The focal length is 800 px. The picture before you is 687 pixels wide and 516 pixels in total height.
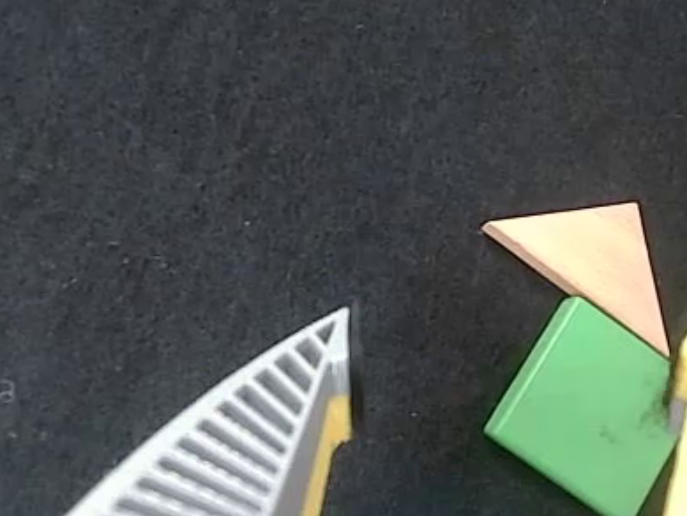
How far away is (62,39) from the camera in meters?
0.174

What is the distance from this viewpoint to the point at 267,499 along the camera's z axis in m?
0.092

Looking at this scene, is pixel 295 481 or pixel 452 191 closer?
pixel 295 481

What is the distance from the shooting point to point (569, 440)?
0.165 metres

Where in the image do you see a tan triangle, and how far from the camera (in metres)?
(581, 260), 0.175 metres

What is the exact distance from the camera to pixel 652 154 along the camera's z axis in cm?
18.1

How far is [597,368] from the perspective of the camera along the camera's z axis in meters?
0.167

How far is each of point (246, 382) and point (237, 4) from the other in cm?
10.1

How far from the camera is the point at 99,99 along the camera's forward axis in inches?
6.84

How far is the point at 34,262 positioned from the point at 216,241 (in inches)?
1.42

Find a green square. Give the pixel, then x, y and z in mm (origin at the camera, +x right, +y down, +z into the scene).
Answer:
(585,407), at (50, 31, 166)

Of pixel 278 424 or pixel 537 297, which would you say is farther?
pixel 537 297

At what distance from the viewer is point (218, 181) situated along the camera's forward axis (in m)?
0.174

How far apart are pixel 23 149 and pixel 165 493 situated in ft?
0.342

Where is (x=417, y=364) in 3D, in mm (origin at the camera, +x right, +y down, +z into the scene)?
(16, 23, 172)

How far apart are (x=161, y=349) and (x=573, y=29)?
0.383 ft

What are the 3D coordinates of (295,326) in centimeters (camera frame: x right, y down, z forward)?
(-1.0, 1.4, 17.1)

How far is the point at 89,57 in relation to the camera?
174 mm
